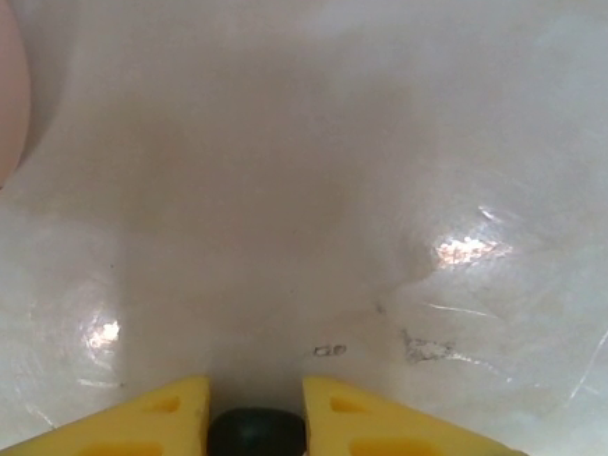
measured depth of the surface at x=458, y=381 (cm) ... 9.5
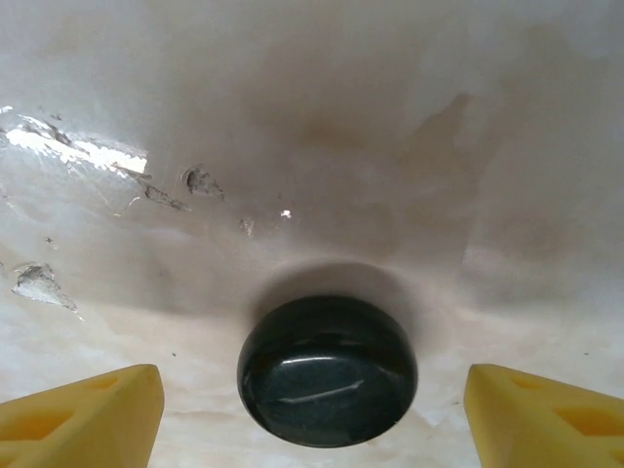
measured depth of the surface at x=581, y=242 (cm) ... 9.7
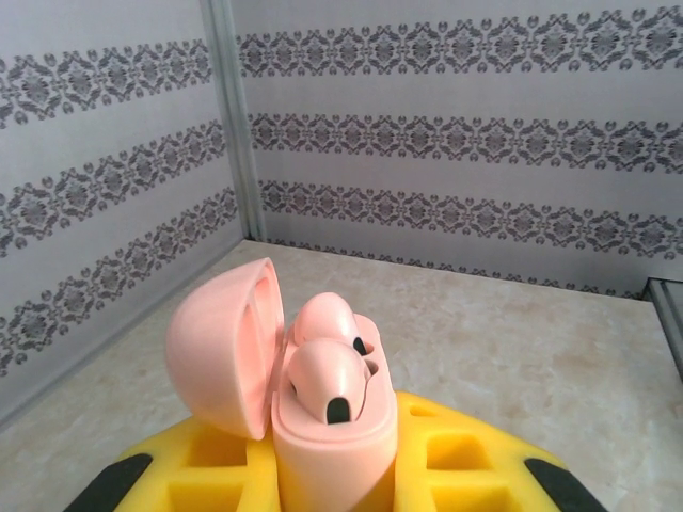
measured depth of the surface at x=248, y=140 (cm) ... 82.4
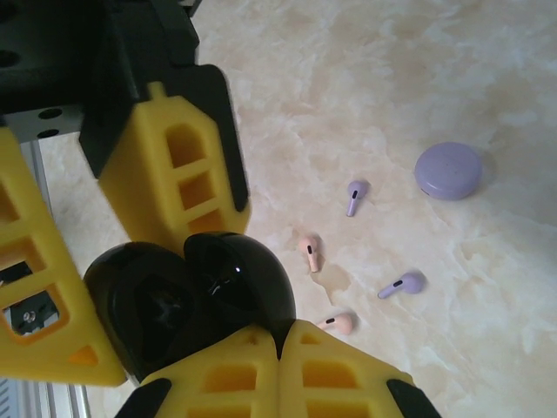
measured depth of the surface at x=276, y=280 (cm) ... 8.3
